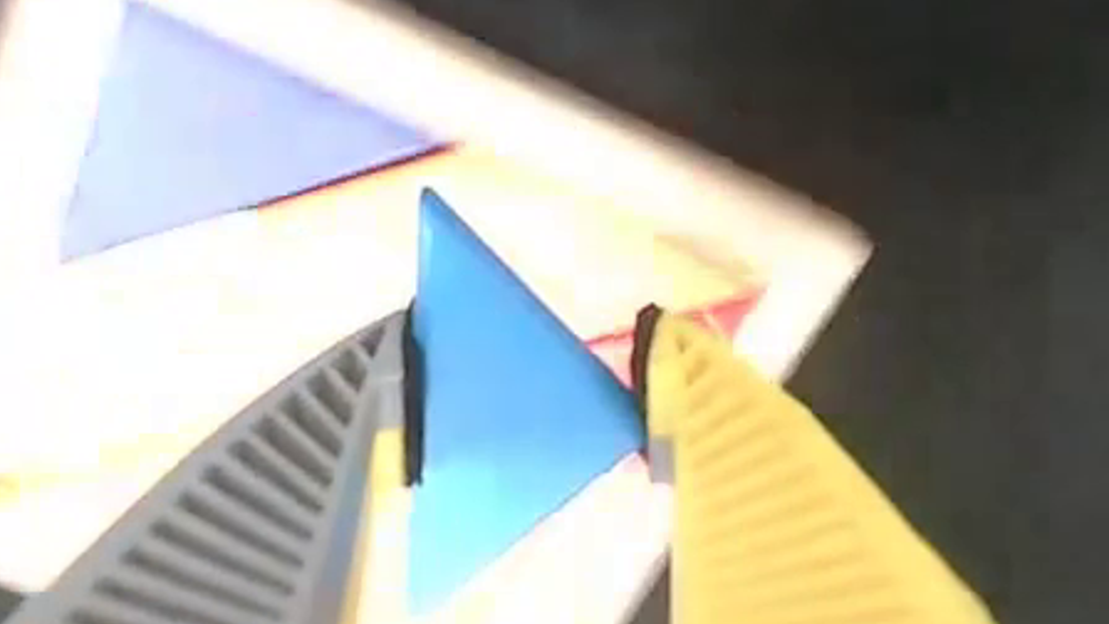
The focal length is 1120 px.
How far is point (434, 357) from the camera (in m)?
0.122
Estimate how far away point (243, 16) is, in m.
0.151
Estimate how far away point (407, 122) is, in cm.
15.6
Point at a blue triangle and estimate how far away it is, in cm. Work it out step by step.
Location: (526, 417)
Edge pixels: (423, 401), (631, 403)
Apparent size = √((631 - 423)² + (403 - 401)²) = 208 px
Actual size ≈ 2.3 cm
Depth = focal length · actual size / apparent size = 1120 · 2.3 / 208 = 12.4 cm
